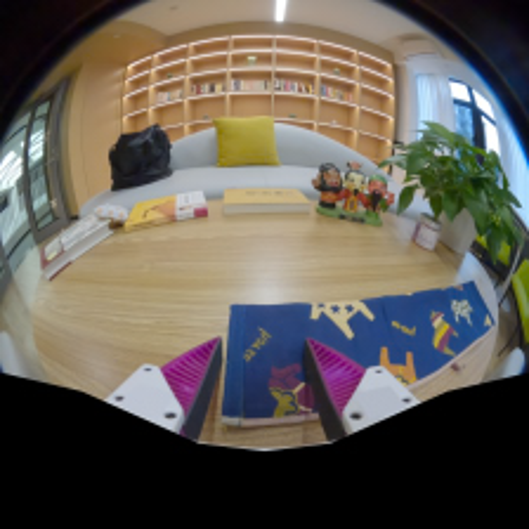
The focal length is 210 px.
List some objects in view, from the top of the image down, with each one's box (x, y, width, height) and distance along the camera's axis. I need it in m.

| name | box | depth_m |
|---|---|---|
| yellow cushion | [213, 116, 68, 52] | 1.147 |
| light gray sofa | [80, 123, 347, 97] | 1.288 |
| black bag | [109, 125, 63, 66] | 0.812 |
| colorful cartoon figurine | [342, 163, 24, 50] | 0.423 |
| colorful cartoon figurine | [312, 163, 38, 47] | 0.439 |
| colorful cartoon figurine | [357, 175, 37, 52] | 0.430 |
| yellow book | [224, 189, 88, 26] | 0.455 |
| yellow book | [123, 191, 85, 40] | 0.461 |
| blue patterned cloth | [222, 281, 274, 142] | 0.195 |

